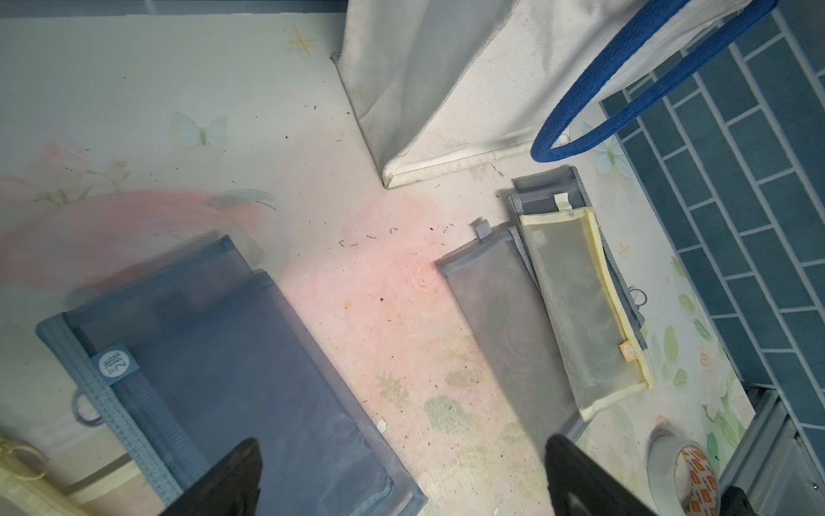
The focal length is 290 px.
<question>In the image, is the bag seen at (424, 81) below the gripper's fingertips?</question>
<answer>no</answer>
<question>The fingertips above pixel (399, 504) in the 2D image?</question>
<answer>yes</answer>
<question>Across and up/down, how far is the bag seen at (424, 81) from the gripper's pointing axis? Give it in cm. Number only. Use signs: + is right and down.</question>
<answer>1.7, -11.5</answer>
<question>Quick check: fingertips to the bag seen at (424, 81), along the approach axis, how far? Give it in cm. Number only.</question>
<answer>22.1</answer>
